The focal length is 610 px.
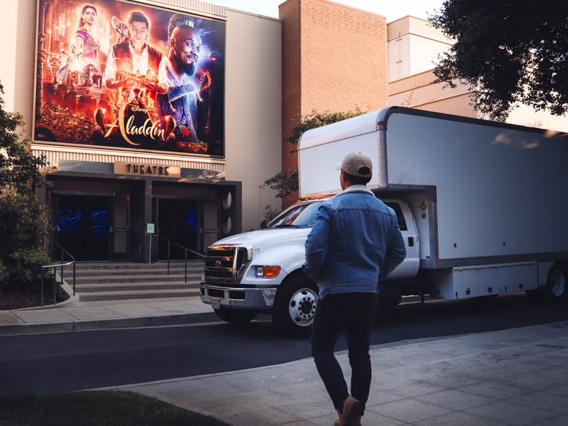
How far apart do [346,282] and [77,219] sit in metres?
20.4

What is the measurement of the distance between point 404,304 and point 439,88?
75.1ft

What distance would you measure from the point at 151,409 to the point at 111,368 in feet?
9.34

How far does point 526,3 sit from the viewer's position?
13208 millimetres

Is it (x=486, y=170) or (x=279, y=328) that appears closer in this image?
(x=279, y=328)

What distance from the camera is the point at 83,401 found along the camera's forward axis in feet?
17.4

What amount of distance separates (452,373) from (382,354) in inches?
57.0

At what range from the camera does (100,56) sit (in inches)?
854

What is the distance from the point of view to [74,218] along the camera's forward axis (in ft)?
75.0

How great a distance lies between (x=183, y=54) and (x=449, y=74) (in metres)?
11.4

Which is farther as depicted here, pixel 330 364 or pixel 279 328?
pixel 279 328

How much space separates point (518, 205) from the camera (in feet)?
42.3

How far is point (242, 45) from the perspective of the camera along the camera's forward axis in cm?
2525

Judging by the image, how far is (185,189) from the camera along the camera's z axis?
24.7 meters

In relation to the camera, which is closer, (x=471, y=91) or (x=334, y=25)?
(x=471, y=91)

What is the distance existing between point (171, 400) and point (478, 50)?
11.0 meters

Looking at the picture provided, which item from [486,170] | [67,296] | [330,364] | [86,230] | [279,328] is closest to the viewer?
[330,364]

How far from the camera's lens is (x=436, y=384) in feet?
19.6

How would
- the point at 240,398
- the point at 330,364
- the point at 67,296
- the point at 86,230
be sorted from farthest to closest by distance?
1. the point at 86,230
2. the point at 67,296
3. the point at 240,398
4. the point at 330,364

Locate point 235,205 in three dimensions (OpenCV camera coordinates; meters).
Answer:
(-1.96, -0.29, 24.51)

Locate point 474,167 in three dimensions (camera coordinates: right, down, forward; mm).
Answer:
(3798, -909, 12122)

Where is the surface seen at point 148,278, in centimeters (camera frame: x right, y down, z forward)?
(-395, 192, 1762)

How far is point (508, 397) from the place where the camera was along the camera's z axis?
5396 mm
